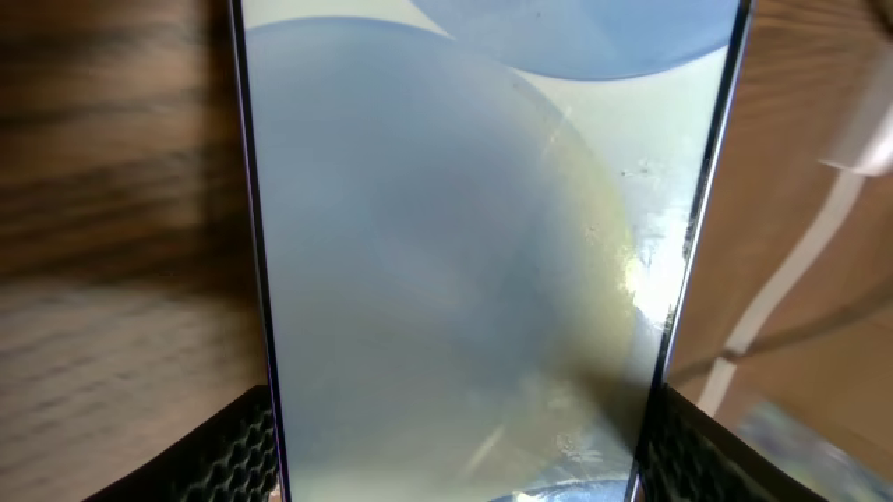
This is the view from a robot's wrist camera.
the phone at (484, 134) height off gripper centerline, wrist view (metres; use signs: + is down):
-0.057
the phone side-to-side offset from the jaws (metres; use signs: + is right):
0.007
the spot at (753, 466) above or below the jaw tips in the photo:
below
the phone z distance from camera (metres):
0.074
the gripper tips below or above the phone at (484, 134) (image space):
below
